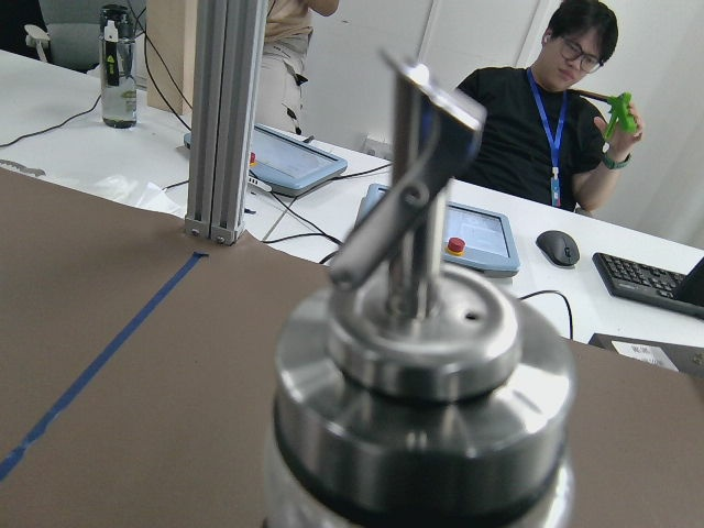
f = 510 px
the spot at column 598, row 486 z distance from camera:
0.450 meters.
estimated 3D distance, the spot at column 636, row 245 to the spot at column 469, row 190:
0.402 meters.
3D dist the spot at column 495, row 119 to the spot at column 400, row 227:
1.545 meters.
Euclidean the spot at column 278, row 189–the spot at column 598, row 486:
0.736 meters.
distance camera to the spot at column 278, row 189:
0.992 meters.
